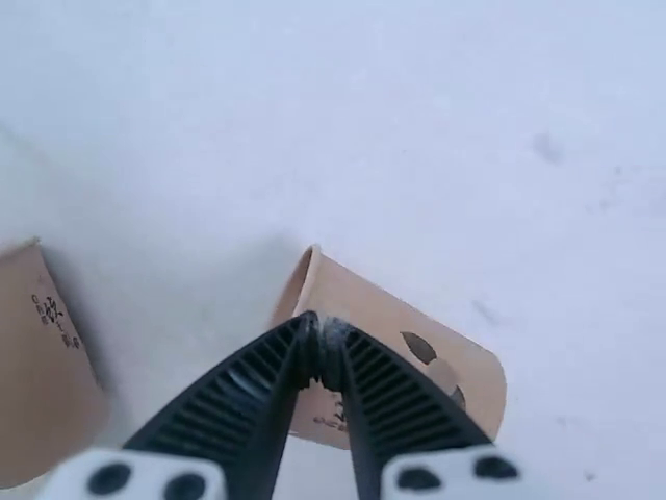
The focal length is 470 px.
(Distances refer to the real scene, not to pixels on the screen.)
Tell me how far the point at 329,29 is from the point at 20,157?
15.9 centimetres

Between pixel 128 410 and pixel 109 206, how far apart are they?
119 millimetres

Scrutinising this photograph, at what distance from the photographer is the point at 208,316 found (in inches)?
9.71

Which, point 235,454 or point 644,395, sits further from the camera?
point 644,395

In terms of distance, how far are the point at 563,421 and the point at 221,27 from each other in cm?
25.3

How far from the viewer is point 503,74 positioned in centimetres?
19.7

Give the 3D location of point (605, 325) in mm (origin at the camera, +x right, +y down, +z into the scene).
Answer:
(134, 40, 229)

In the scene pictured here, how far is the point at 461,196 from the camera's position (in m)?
0.215

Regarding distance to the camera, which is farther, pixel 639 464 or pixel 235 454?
pixel 639 464

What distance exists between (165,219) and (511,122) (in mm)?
165

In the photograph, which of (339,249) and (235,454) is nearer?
(235,454)

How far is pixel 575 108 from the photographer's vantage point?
0.654 ft

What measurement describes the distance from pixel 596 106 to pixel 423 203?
0.266ft

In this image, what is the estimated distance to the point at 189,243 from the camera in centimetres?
23.4

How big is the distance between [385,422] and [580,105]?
17.0 centimetres

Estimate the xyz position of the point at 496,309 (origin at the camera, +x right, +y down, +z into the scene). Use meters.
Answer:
(0.083, 0.033, 0.230)

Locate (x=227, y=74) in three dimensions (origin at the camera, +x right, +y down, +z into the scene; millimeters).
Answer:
(-44, -74, 207)

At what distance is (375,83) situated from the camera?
202 millimetres

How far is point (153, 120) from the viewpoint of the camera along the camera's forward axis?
8.52 inches

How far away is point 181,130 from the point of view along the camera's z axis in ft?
0.711

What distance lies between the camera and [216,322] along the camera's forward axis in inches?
9.73
